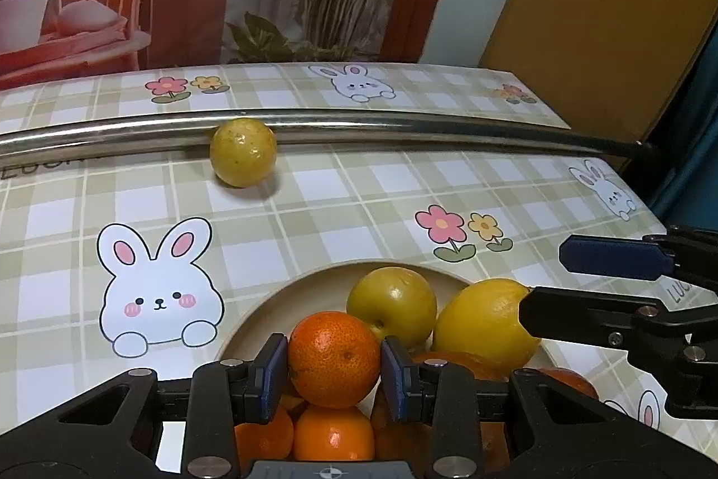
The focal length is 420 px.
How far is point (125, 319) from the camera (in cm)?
20.7
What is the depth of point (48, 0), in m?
0.390
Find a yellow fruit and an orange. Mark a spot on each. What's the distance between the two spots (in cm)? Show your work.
Yellow fruit: at (242, 145), depth: about 26.5 cm
Orange: at (332, 350), depth: about 14.3 cm
Difference in the image plane: about 11.7 cm
Depth difference = 26.5 - 14.3 = 12.2 cm
Straight-line distance = sqrt(difference in the image plane^2 + depth difference^2) = sqrt(11.7^2 + 12.2^2) = 16.9 cm
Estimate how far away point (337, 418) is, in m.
0.154
